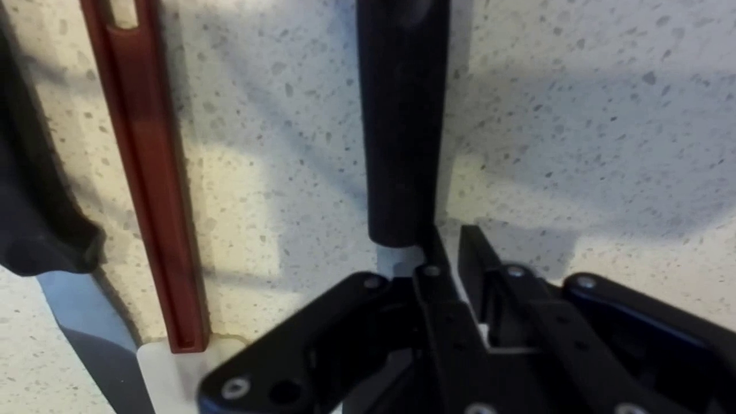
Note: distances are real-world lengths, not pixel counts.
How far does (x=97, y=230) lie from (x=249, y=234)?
56 mm

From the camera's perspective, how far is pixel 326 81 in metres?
0.144

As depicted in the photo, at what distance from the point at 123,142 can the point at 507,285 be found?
0.424 feet

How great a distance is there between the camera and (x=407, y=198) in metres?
0.151

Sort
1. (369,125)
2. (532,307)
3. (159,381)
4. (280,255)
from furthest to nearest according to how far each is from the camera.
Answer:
(159,381) → (280,255) → (369,125) → (532,307)

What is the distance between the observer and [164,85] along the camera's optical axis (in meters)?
0.134

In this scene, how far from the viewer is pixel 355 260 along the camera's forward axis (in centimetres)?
19.0

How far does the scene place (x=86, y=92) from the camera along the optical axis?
0.137 m

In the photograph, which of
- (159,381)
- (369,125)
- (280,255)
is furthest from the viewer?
(159,381)

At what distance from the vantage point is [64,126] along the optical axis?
142 mm

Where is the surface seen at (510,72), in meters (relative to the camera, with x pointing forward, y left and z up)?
(0.149, -0.049, 0.048)

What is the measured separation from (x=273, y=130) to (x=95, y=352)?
5.54 inches

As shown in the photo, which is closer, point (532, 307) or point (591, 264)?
point (532, 307)

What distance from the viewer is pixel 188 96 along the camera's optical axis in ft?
0.465

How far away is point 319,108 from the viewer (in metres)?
0.149

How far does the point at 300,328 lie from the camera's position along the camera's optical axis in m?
0.101

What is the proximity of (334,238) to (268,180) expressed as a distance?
0.127 feet

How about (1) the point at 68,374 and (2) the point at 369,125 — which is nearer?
(2) the point at 369,125

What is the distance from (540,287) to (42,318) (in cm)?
20.8

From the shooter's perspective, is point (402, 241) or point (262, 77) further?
point (402, 241)

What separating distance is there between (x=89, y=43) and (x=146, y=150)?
0.035 metres

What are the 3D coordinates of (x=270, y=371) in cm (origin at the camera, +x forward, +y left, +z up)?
(8.7, 2.1, -3.4)

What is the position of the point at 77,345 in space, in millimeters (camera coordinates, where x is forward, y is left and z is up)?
(193, 134, -63)
